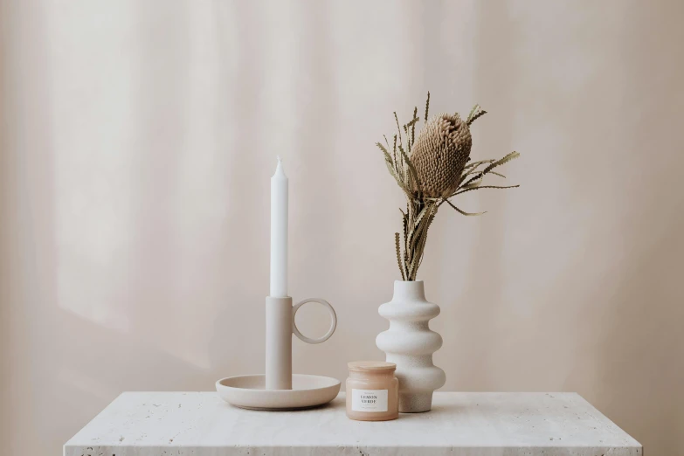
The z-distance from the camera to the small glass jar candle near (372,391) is 1.53 meters.
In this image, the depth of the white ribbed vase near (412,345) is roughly 1.60 meters.
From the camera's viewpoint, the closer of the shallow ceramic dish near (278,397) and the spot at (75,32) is the shallow ceramic dish near (278,397).
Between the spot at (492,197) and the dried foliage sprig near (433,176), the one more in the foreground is the dried foliage sprig near (433,176).
